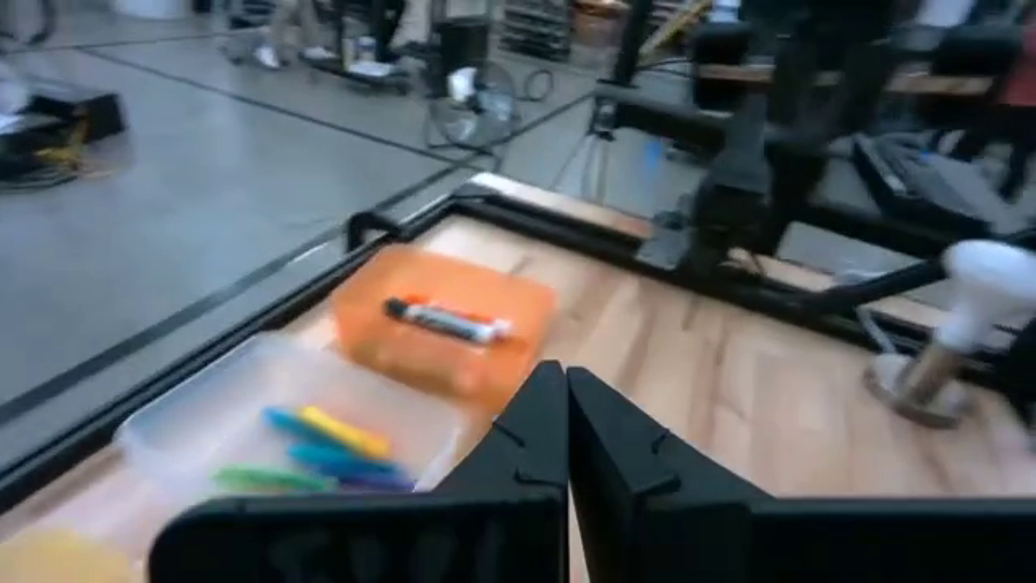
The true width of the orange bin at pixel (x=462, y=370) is 0.199 m.
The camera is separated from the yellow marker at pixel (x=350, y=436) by 0.399 m.
